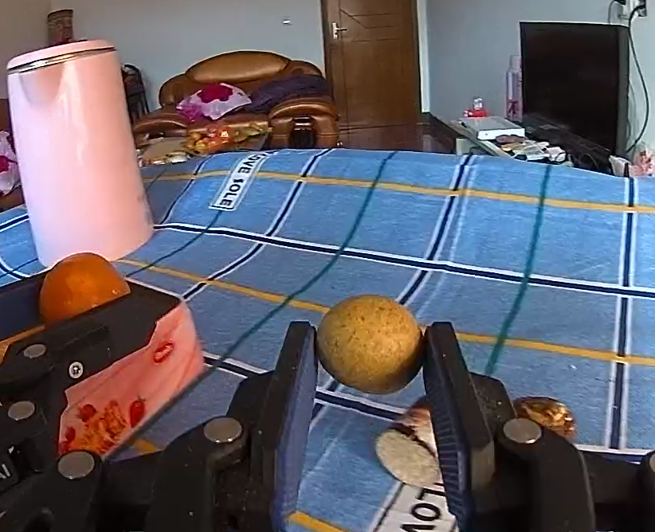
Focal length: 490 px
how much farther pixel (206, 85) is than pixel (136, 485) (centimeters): 356
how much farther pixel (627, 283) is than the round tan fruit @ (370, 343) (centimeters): 20
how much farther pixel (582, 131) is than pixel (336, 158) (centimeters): 107
